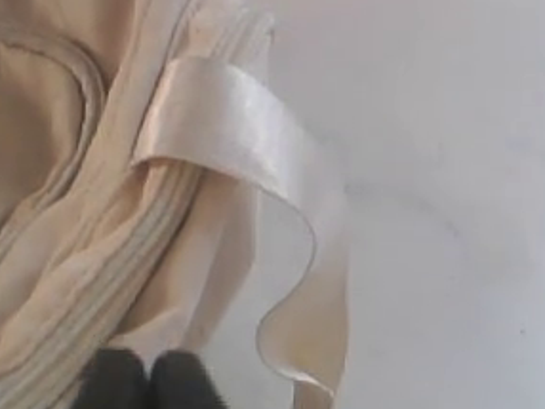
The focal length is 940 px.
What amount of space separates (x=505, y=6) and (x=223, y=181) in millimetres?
363

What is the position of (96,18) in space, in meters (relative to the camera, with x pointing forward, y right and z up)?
(0.317, -0.060, 0.064)

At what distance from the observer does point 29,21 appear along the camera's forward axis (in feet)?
1.11

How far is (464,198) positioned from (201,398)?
33.6cm

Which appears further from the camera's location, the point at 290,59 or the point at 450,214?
the point at 290,59

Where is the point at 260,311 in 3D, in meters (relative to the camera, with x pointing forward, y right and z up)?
(0.368, -0.005, -0.041)

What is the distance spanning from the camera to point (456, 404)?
0.34 metres

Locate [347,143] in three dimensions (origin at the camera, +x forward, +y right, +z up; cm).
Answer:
(45.7, 3.5, 2.9)

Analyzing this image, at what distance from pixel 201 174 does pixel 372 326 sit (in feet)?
0.45

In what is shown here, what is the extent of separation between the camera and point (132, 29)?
298mm

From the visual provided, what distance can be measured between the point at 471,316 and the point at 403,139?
0.12 meters

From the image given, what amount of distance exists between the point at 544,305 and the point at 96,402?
11.69 inches

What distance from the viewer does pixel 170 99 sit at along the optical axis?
0.26 m

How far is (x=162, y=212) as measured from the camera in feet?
0.80

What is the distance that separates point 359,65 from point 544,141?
0.11 meters

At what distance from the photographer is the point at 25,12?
339mm

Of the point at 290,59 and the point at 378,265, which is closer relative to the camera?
the point at 378,265

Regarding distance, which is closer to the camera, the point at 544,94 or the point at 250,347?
the point at 250,347

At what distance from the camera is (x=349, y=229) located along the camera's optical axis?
409mm

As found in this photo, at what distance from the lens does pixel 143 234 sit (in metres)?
0.24

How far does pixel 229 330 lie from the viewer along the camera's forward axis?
1.174 ft
